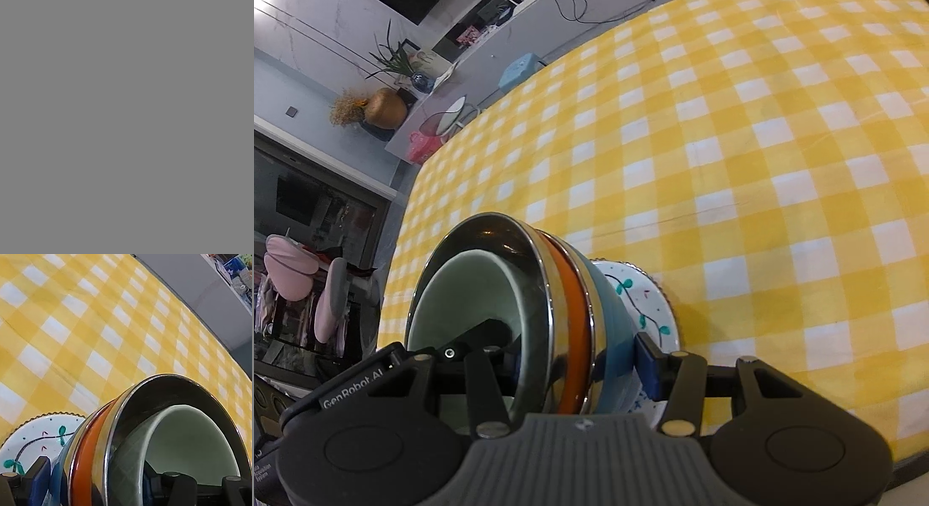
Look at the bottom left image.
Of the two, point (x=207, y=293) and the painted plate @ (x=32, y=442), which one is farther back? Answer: point (x=207, y=293)
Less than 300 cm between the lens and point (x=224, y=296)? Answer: Yes.
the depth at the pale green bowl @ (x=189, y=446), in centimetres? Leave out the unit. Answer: 16.6
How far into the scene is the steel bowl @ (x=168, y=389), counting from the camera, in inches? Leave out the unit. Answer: 6.1
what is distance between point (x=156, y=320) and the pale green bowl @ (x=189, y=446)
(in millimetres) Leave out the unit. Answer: 304
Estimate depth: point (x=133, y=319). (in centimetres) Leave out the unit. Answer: 39.1
